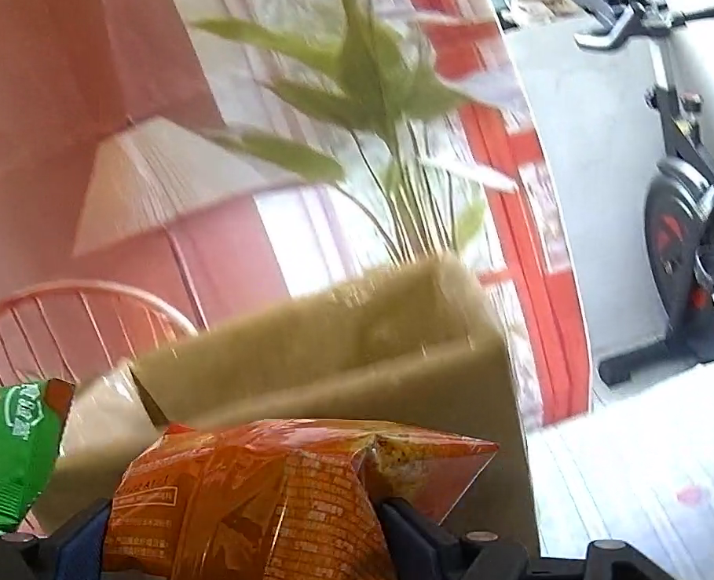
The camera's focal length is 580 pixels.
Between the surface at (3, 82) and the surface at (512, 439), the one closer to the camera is the surface at (512, 439).
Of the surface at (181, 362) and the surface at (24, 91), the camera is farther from the surface at (24, 91).
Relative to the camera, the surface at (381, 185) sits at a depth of 715 millimeters.
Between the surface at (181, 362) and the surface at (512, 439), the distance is 307 millimeters.
